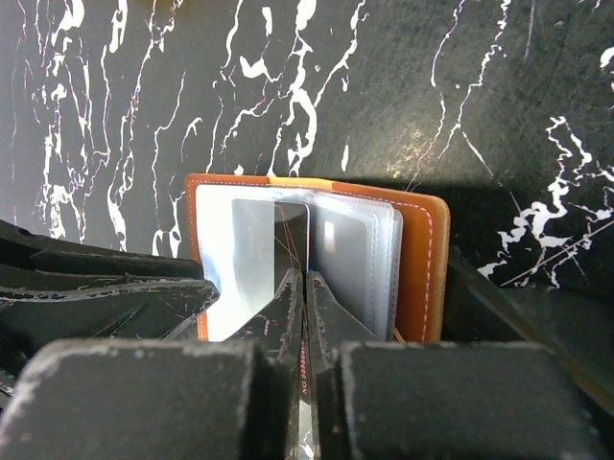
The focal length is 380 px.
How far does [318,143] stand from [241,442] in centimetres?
13.7

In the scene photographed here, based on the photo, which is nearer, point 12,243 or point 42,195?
point 12,243

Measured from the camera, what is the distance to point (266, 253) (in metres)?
0.164

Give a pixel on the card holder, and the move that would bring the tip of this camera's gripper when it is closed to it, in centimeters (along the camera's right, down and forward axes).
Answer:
(422, 260), offset (3.5, -1.2, -3.9)

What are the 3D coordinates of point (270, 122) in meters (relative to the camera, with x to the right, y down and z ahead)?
(-0.018, -0.050, 0.168)

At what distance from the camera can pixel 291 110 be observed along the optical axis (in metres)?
0.161

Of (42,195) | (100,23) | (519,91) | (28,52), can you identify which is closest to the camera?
(519,91)

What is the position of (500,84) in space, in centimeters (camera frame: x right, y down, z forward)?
(5.9, -4.7, 11.6)

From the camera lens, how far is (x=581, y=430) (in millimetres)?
30

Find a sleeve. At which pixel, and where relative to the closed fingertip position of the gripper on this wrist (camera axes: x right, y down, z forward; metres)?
(345, 260), offset (0.014, -0.010, -0.019)

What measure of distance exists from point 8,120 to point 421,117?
0.365 metres

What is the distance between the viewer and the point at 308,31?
0.149 meters

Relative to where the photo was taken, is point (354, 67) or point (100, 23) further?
point (100, 23)

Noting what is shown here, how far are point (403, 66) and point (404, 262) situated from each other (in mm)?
70

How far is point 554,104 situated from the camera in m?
0.109

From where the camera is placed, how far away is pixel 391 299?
4.55 inches

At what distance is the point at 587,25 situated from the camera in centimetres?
10.2

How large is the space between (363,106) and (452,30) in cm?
3.8

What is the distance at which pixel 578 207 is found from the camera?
0.364ft
